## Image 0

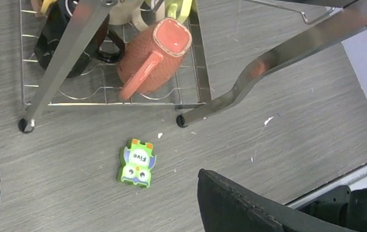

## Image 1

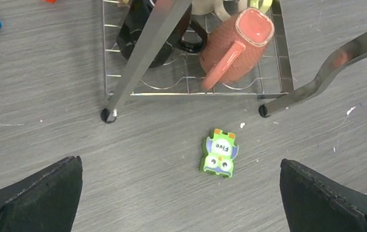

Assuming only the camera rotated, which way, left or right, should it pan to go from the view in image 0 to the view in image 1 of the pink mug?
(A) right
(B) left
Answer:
B
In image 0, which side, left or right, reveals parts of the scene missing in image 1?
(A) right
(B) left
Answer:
A
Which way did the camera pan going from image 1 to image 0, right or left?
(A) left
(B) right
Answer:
B
